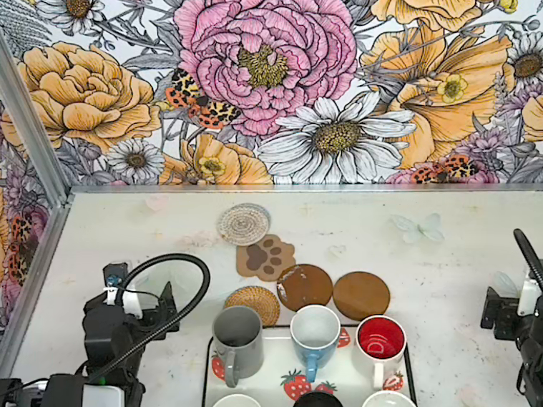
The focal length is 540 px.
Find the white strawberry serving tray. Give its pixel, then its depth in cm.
(345, 373), 95.1 cm
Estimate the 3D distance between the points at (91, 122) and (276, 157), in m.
0.40
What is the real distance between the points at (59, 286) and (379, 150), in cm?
73.9
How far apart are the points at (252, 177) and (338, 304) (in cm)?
39.8
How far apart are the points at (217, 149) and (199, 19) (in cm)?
29.9
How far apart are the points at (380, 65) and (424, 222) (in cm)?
34.7
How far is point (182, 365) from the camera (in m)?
0.96
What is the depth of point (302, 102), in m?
1.12
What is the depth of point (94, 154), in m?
1.22
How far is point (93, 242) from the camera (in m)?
1.16
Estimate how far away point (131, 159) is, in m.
1.23
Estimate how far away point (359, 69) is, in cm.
105.8
